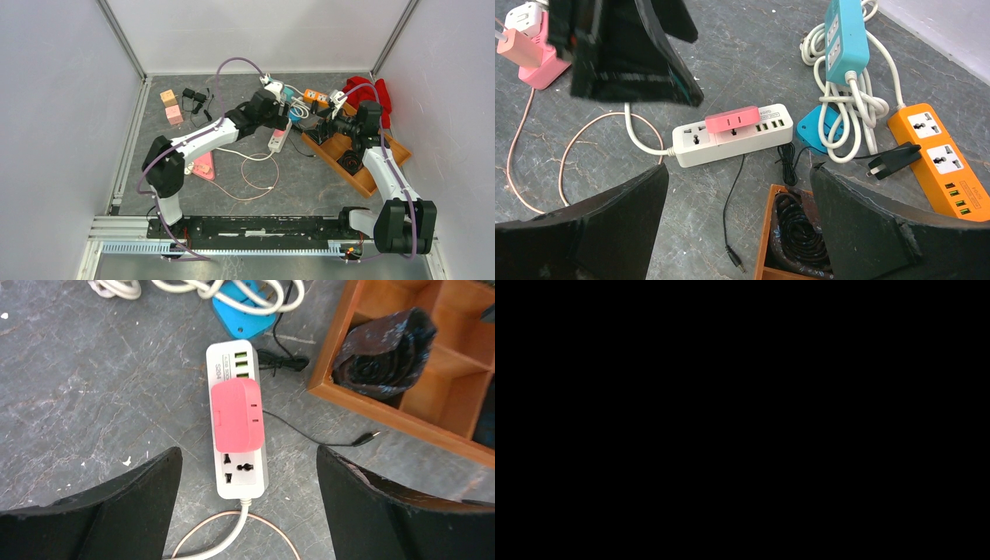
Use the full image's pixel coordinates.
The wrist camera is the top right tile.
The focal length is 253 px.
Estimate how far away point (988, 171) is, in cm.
33.7
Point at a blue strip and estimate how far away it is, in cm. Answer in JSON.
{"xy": [845, 35], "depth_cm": 29.8}
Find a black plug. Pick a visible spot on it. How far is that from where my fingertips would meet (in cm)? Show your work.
Where the fingertips would meet: pixel (738, 169), depth: about 15.0 cm
Black plug: pixel (895, 158), depth: about 30.8 cm
Ahead = object depth - fingertip depth = 30.8 - 15.0 = 15.8 cm
Right of the fingertips: about 19.1 cm
Down from the fingertips: about 0.6 cm
Total distance = sqrt(ahead^2 + right^2 + down^2) = sqrt(15.8^2 + 19.1^2 + 0.6^2) = 24.8 cm
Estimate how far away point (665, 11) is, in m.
0.22
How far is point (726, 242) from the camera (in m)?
0.31
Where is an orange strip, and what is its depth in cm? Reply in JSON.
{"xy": [938, 158], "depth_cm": 31.3}
